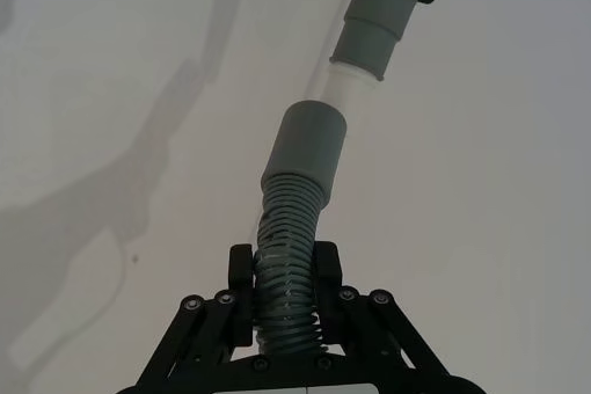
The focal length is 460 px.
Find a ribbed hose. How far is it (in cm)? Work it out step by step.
Position in the image: (289, 329)
Endpoints: (255, 264), (311, 264)
Size in pixels = 311 - 255 = 56 px
Physical size ≈ 2.0 cm
Depth = focal length × physical size / size in pixels = 460 × 2.0 / 56 = 16.4 cm
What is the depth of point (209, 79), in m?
0.284
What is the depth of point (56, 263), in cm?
22.6
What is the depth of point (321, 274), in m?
0.157
